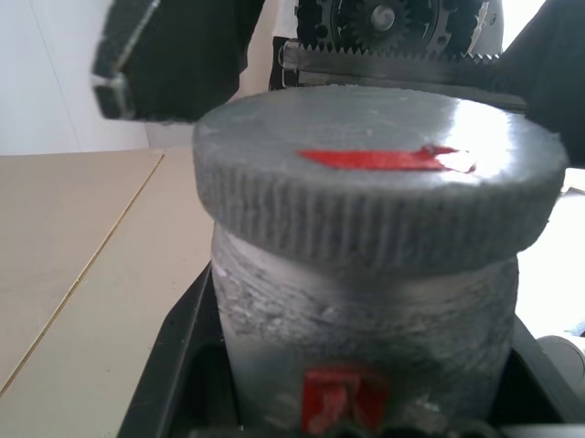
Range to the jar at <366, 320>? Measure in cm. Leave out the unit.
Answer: 5.6
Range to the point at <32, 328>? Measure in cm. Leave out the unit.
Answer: 30.8
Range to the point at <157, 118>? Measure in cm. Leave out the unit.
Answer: 7.1
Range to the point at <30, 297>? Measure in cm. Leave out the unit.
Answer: 34.2
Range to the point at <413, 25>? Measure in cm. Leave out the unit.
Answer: 10.0
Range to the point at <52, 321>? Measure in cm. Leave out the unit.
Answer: 31.5
